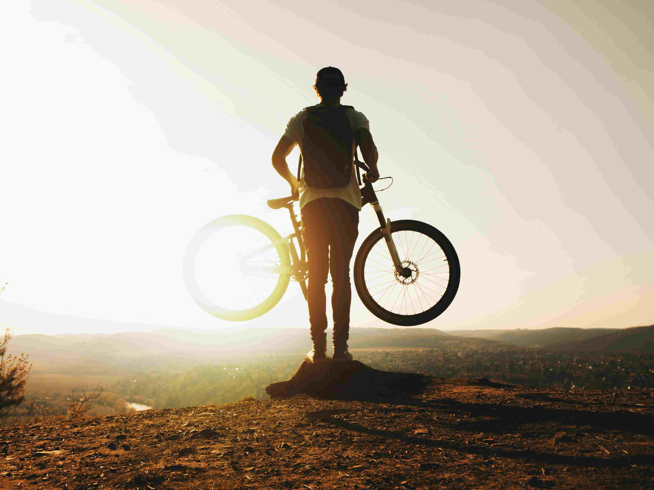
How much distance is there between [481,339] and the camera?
5203 centimetres

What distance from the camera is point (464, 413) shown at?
352 cm

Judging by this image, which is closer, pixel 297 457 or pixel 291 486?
pixel 291 486

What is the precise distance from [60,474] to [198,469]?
0.93 metres

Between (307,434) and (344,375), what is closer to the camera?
(307,434)

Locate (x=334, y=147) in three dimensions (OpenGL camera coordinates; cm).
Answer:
(10, 131, -502)

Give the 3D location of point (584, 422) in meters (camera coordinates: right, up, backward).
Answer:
(2.07, -1.43, -3.01)

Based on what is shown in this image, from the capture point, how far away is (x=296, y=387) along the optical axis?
532 cm

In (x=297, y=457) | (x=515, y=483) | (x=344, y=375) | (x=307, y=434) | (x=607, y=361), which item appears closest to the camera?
(x=515, y=483)

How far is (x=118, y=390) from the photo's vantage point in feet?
117

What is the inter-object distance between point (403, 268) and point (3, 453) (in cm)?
475

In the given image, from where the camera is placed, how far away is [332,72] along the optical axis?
17.8ft

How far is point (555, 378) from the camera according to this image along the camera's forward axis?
11.4 meters

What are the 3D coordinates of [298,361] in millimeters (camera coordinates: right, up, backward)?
(-2260, -9329, -29724)

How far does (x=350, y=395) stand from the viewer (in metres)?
4.64

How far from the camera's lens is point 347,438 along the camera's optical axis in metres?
2.91

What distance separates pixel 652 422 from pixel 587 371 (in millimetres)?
9449

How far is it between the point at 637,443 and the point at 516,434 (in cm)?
73

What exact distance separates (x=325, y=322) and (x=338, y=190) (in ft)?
6.45

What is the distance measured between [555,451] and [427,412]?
1310 mm

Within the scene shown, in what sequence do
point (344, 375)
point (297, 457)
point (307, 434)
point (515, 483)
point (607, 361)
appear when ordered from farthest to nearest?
point (607, 361) → point (344, 375) → point (307, 434) → point (297, 457) → point (515, 483)

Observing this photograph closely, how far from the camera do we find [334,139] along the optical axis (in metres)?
5.03

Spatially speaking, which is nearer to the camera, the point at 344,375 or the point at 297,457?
the point at 297,457
